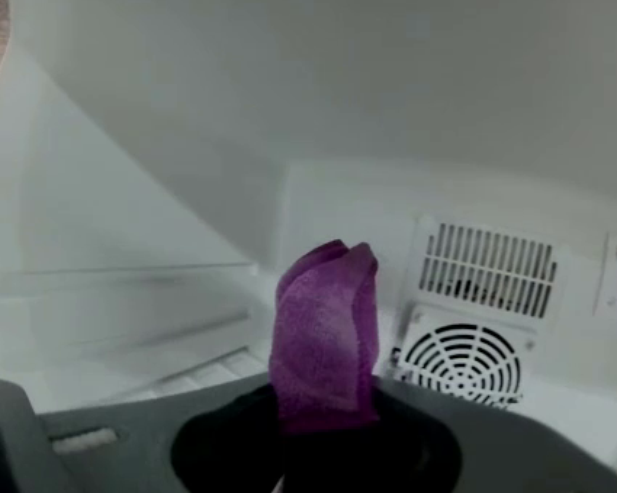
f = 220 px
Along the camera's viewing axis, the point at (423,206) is 0.128 m out.
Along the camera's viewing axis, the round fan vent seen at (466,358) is 0.103 m out.
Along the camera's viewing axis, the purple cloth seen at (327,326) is 0.074 m out.
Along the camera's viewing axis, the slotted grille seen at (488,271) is 0.107 m out.
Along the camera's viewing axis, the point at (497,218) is 0.105 m out.
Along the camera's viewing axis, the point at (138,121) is 0.093 m out.
